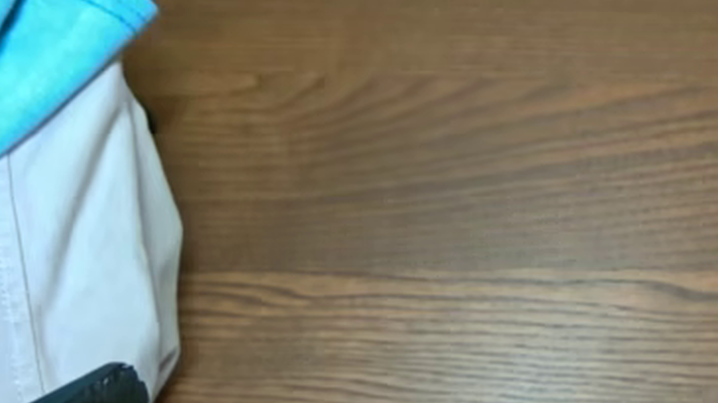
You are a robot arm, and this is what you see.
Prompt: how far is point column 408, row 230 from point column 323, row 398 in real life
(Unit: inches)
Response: around 4 in

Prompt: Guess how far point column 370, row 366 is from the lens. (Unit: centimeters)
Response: around 31 cm

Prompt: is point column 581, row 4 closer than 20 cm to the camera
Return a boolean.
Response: false

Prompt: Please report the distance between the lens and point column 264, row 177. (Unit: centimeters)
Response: around 36 cm

